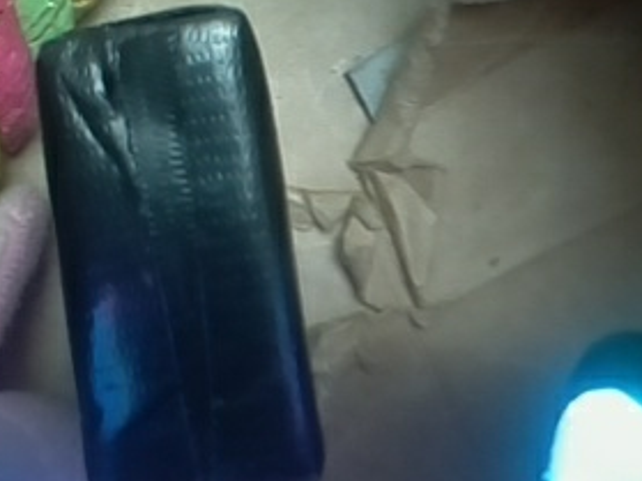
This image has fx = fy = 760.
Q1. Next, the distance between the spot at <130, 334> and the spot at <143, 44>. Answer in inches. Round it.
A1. Looks like 1 inch.

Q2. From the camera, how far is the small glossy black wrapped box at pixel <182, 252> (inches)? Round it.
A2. Looks like 3 inches.

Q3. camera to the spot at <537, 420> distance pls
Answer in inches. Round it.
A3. Approximately 5 inches.

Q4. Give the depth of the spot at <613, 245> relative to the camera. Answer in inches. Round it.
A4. Looks like 5 inches.

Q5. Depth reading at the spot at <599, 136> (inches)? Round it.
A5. Roughly 5 inches from the viewpoint.

